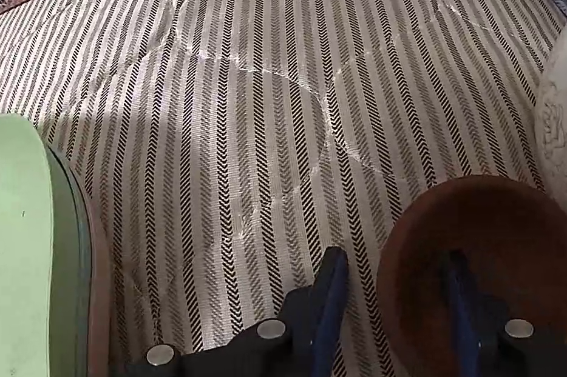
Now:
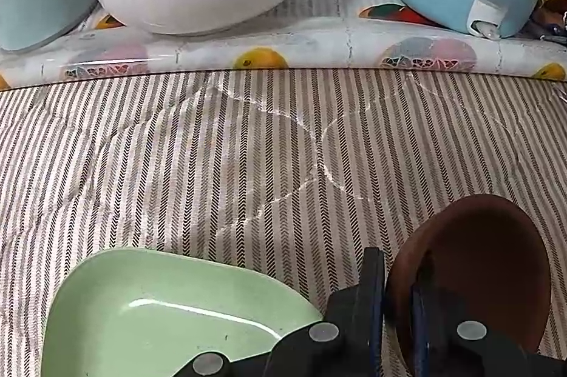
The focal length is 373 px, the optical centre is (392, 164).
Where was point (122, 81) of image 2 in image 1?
[27, 4]
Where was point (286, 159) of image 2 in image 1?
[139, 32]
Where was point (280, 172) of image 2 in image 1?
[129, 45]
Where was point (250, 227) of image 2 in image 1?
[88, 104]
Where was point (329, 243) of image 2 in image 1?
[159, 109]
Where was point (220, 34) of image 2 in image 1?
out of view
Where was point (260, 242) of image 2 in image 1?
[93, 118]
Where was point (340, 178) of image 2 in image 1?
[190, 40]
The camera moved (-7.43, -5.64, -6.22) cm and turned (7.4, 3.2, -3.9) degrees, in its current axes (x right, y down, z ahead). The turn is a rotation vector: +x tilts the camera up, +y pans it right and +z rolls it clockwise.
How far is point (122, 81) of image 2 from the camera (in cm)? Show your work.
Match in image 1: (27, 4)
Lens distortion: too large to triangulate
Depth ≈ 21.6 cm
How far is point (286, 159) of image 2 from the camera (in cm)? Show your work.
Match in image 1: (139, 32)
Lens distortion: too large to triangulate
Depth ≈ 21.9 cm
